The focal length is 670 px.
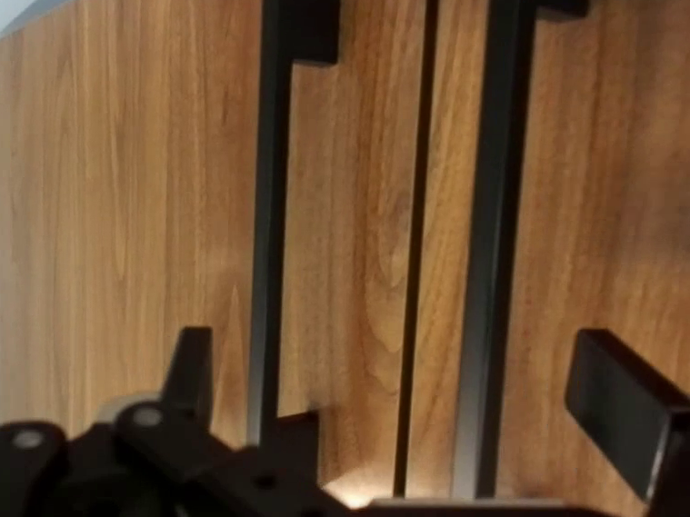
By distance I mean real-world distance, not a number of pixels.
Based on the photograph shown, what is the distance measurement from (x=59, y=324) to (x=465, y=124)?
16.47 inches

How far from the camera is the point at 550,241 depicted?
0.21m

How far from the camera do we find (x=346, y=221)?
27.7 centimetres

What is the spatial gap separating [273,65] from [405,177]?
66 mm

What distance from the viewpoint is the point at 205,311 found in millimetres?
361

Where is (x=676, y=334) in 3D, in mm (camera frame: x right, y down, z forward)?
(87, 20, 189)

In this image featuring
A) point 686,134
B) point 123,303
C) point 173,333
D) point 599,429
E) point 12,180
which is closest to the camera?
point 599,429

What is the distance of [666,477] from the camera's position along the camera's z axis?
9.8cm

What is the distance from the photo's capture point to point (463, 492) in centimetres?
19.8

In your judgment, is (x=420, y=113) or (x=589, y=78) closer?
(x=589, y=78)

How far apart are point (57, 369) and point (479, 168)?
1.526 ft

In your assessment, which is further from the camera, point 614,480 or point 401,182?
point 401,182

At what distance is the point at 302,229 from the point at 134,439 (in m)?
0.20

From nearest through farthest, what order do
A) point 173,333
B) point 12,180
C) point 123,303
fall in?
point 173,333
point 123,303
point 12,180

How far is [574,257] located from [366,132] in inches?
3.80

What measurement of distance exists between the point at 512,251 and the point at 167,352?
263 mm

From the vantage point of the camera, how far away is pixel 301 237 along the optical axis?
11.73 inches

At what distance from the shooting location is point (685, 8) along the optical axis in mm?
185

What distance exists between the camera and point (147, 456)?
3.99 inches

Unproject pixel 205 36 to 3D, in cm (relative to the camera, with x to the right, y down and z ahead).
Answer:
(-7.4, -11.7, 34.9)

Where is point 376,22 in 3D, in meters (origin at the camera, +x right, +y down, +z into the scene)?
(0.011, -0.090, 0.260)

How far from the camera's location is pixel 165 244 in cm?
39.0

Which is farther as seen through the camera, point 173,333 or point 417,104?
point 173,333
